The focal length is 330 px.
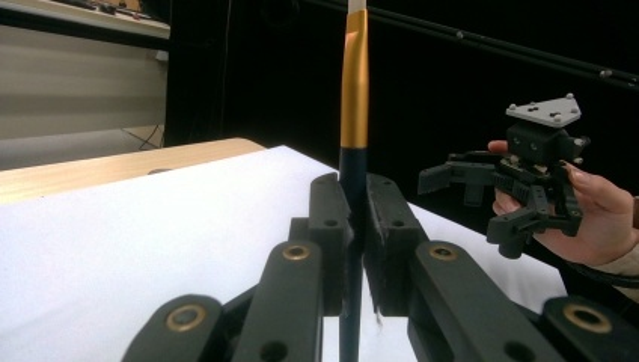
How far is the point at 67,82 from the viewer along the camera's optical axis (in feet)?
4.203

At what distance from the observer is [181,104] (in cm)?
131.0

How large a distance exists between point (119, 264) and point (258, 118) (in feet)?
4.099

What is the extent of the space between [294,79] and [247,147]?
0.771 metres

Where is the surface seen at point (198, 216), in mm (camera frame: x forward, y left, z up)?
(347, 130, -38)

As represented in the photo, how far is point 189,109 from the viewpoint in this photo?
1.343 meters

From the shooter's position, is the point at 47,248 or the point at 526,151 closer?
the point at 47,248

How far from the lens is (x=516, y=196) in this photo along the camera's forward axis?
32.0cm

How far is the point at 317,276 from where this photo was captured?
62 mm

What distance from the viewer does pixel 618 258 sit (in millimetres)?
338

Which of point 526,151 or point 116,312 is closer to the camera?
point 116,312

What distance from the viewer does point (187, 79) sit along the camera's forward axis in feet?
4.174

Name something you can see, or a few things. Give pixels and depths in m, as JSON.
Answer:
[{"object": "pencil", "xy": [353, 98], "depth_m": 0.094}]

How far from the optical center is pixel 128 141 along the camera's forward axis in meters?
1.875

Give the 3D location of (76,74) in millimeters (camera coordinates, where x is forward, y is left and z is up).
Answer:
(1298, 977, 425)

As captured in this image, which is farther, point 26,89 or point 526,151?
point 26,89

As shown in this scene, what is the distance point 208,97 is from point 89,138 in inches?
33.44

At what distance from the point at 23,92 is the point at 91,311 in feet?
4.559
